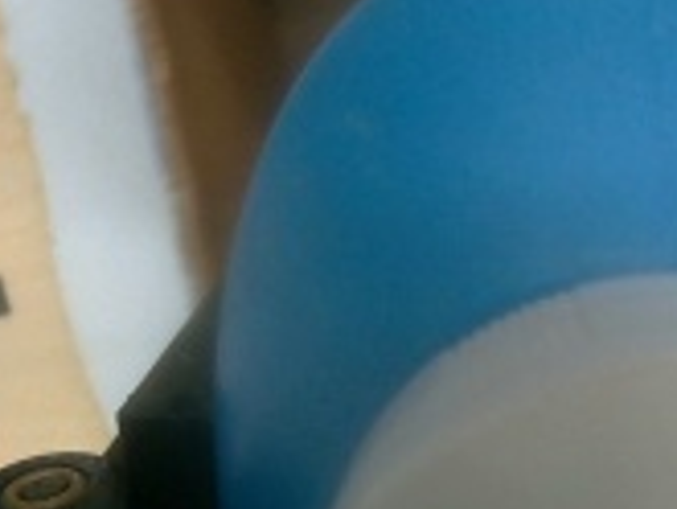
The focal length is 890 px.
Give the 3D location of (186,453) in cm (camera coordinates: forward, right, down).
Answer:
(9.7, -1.6, 2.1)

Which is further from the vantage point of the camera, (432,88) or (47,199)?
(47,199)

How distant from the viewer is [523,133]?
0.08m

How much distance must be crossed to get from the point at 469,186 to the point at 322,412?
2.4 cm

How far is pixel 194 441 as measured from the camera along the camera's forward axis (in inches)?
3.79

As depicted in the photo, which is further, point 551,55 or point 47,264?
point 47,264

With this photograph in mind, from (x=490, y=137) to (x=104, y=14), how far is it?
1.327ft

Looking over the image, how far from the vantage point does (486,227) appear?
0.254ft

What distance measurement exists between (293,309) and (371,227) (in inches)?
0.43

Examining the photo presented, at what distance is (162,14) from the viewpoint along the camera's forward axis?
0.28 meters

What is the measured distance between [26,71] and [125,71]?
0.167ft

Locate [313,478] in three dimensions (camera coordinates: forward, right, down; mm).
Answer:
(82, -2, 21)

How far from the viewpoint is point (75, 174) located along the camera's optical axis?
470mm

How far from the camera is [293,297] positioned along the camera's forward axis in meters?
0.09

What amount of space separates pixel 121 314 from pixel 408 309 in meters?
0.42

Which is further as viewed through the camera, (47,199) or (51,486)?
(47,199)

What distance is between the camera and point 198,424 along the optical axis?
0.10 m

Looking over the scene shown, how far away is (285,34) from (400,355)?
0.36 m

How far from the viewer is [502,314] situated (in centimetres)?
7.5

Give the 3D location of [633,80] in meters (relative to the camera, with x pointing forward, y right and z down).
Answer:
(0.079, 0.027, -0.016)

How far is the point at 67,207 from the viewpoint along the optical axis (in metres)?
0.47
